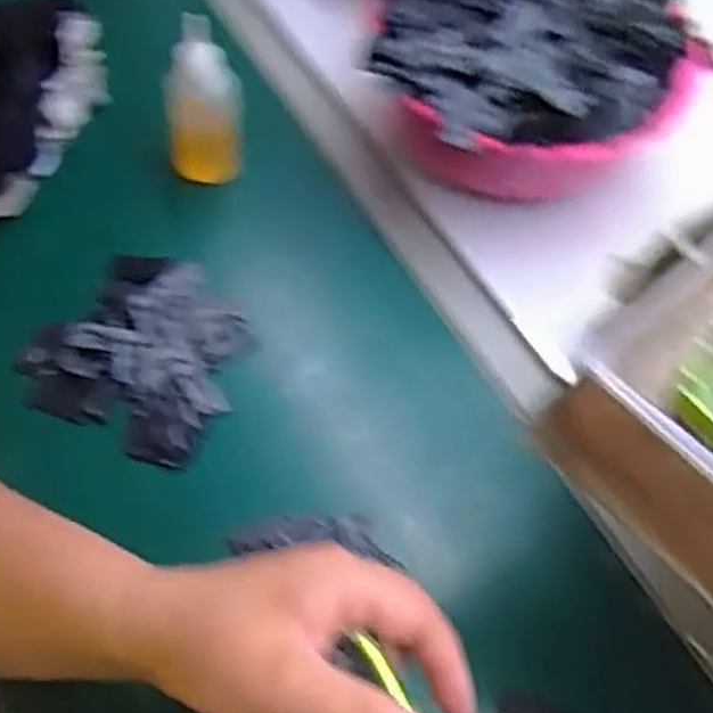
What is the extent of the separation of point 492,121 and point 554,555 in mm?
235

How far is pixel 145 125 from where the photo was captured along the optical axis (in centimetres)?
60.0

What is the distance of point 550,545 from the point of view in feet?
1.585

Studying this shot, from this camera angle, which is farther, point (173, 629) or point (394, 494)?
point (394, 494)

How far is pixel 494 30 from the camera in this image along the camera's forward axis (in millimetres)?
518

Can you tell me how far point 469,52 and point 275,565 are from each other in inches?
12.34

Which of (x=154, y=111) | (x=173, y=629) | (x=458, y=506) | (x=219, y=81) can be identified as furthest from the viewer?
(x=154, y=111)

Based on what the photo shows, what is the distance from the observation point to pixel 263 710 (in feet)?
1.045

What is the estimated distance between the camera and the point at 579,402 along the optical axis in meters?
0.342

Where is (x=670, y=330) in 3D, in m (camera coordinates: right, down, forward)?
(0.118, -0.009, 0.352)

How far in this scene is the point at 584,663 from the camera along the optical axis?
479mm

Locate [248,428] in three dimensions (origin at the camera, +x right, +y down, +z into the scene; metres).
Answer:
(-0.060, 0.040, 0.499)

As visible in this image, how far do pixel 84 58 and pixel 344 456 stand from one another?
13.20 inches

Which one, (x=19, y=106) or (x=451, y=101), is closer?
(x=451, y=101)

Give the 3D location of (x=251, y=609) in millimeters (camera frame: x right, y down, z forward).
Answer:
(-39, 95, 333)

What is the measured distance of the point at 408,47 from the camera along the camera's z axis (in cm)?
51.9

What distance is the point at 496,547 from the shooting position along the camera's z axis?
1.608 ft

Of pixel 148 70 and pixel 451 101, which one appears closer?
pixel 451 101

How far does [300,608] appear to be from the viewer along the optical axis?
336 mm

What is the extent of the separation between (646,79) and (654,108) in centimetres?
1.8

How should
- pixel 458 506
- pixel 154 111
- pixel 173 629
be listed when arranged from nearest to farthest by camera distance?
pixel 173 629, pixel 458 506, pixel 154 111

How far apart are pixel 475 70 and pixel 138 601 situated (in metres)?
0.340

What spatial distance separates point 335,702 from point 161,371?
0.780ft
